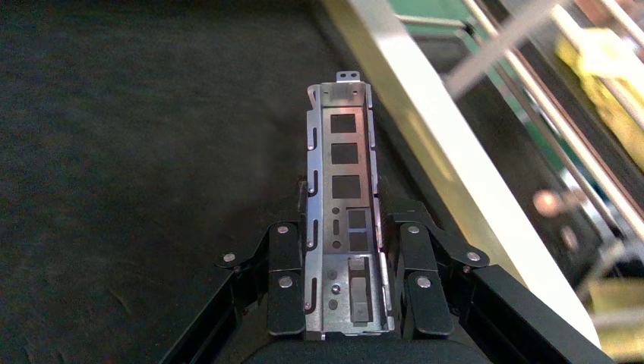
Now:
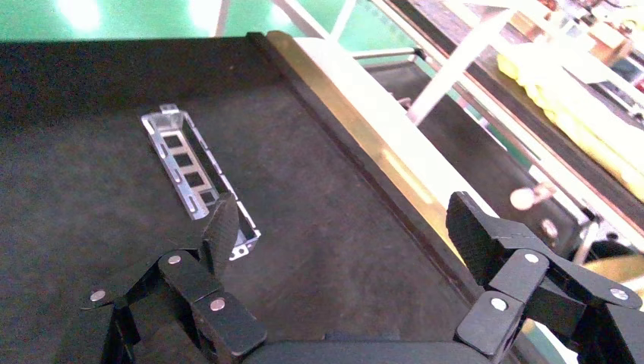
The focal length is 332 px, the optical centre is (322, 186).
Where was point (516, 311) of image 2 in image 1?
on the gripper
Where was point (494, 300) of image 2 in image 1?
on the gripper
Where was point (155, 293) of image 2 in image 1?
on the gripper
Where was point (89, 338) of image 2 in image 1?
on the gripper
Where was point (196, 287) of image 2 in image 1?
on the gripper
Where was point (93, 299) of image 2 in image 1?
on the gripper
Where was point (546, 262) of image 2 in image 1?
on the gripper
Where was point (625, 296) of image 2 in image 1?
on the gripper
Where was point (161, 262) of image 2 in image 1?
on the gripper
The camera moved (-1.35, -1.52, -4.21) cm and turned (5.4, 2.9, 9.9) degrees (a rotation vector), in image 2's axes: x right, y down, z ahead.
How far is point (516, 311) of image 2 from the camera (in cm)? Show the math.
Match in image 1: it moves with the camera, so can't triangulate
Depth by eye: about 8.1 cm
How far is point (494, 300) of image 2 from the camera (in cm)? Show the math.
Match in image 1: it moves with the camera, so can't triangulate
Depth by eye: about 8.4 cm
